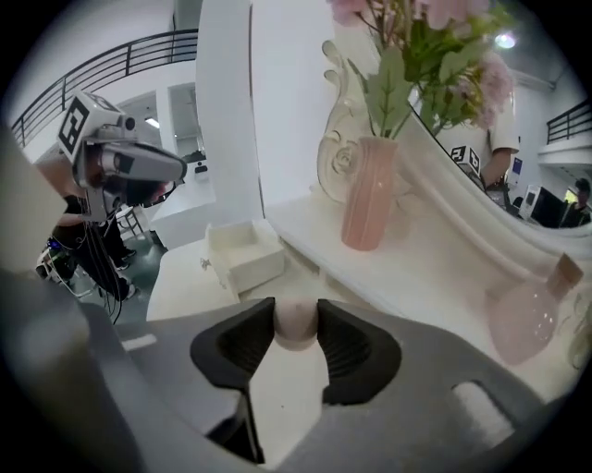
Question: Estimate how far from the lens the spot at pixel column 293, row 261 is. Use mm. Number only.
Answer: 274

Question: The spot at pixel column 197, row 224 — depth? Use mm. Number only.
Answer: 648

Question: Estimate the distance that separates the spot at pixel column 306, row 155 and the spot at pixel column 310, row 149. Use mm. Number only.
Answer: 24

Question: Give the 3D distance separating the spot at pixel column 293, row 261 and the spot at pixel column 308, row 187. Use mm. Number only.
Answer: 234

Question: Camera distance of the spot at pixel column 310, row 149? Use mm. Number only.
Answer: 339

